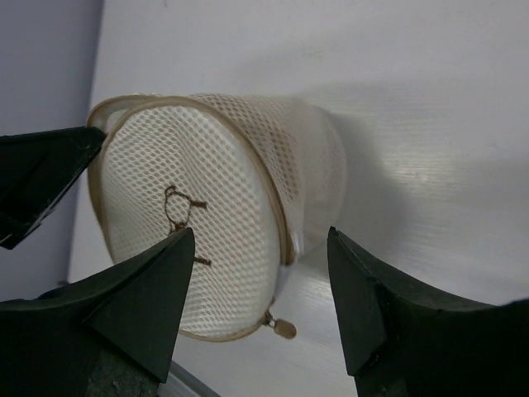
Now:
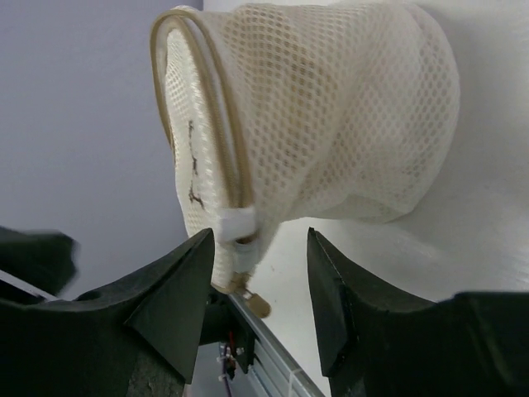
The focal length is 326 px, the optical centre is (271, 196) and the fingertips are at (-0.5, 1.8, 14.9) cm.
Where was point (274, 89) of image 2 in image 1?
[267, 149]
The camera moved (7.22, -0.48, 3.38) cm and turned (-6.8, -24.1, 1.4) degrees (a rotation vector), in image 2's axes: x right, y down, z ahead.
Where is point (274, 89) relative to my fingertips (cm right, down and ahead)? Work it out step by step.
In image 1: (267, 149)
Lens distortion: small
Corrected for the turn = (267, 149) rotated by (6.8, 24.1, -1.4) degrees = (412, 100)
Disparity in x = 412 - 274 = 138 px
Pixels from centre = 412 - 271 = 141 px
Depth = (focal length * move right - pixels from centre * move ahead) / disparity = (326 * 7.22 - 141 * 3.38) / 138 = (2353.72 - 476.58) / 138 = 1877.14 / 138 = 13.6 cm
Right of the camera = (x - centre x) * depth / focal length = (274 - 271) * 13.6 / 326 = 0.1 cm
Down from the camera = (y - centre y) * depth / focal length = (89 - 196) * 13.6 / 326 = -4.5 cm
From the fingertips = (right, down, depth) - fingertips = (0.1, -4.5, 13.6) - (-0.5, 1.8, 14.9) = (0.6, -6.3, -1.3) cm
Between the fingers? no
